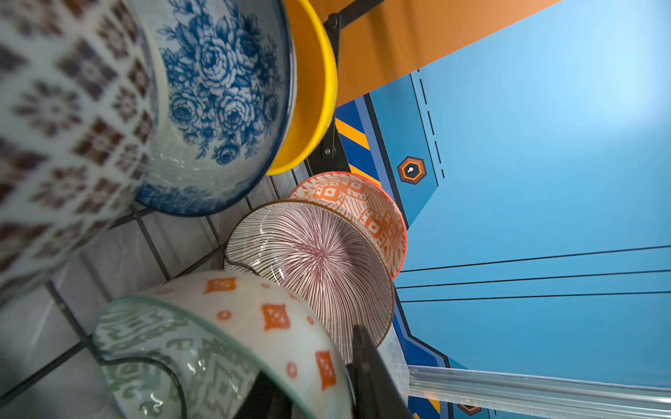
Input: Left/right offset of the blue-white floral bowl at column 224, row 42 with respect to the end effector? Reply in plain English.
Output: Approximately 53 mm left.
Input: how far forward must the claw go to be level with the blue-white floral bowl at column 224, row 42
Reply in plain English.
Output: 89 mm in the pointing direction.
Input: how far do I still have to push forward to be even with the orange-white patterned bowl at column 350, row 194
Reply in plain English.
Output: That'd be 156 mm.
Input: Along the gripper frame's vertical axis, how far is the blue-white floral bowl at column 224, row 42 from where the gripper points? Reply in plain English.
Output: A correction of 103 mm up.
Input: For alignment with the orange-white patterned bowl at column 350, row 194, what lateral step should the arm take? Reply in plain English.
Output: From here, 26 mm right.
